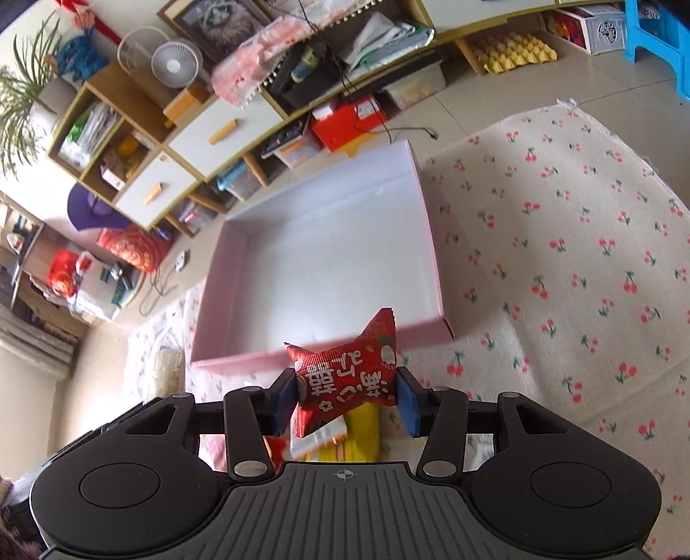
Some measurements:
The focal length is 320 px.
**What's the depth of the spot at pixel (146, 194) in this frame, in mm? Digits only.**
1014

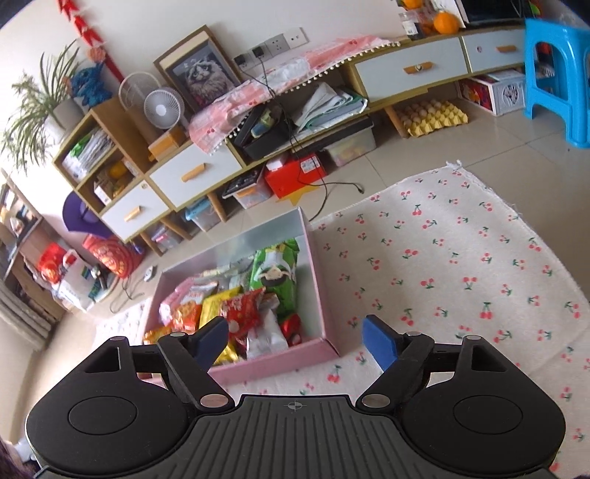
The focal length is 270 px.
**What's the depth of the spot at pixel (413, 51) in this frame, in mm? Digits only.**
723

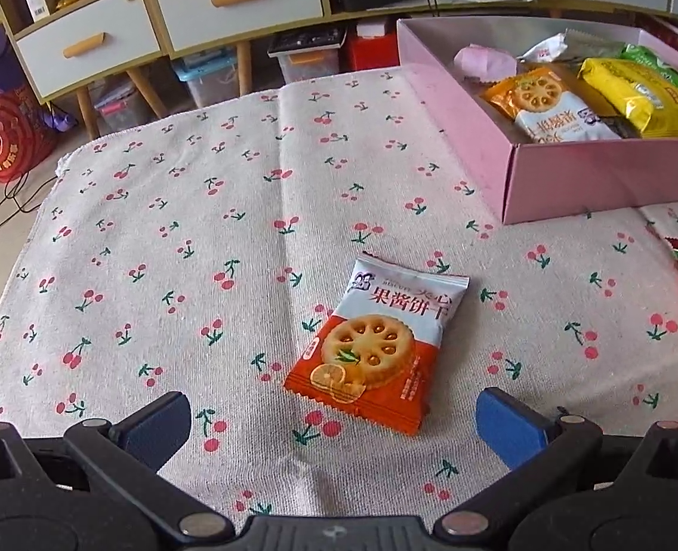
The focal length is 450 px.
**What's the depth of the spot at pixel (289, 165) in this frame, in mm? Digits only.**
262

